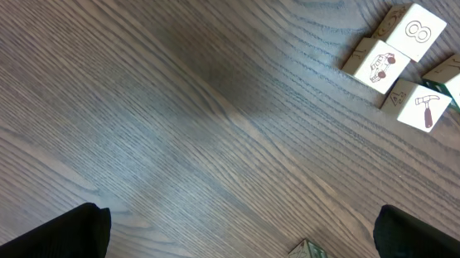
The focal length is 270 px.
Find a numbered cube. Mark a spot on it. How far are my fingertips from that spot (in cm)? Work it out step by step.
Where the fingertips would meet: pixel (230, 219), depth ~ 9.5 cm
Numbered cube: pixel (411, 27), depth ~ 18.5 cm
Ahead = object depth - fingertip depth = 18.5 - 9.5 = 9.0 cm
Right of the fingertips ~ 12.5 cm
Down from the fingertips ~ -10.1 cm
Total distance = sqrt(ahead**2 + right**2 + down**2) = sqrt(9.0**2 + 12.5**2 + (-10.1)**2) = 18.4 cm
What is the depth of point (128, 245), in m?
0.302
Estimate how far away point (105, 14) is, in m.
0.219
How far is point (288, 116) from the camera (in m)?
0.243
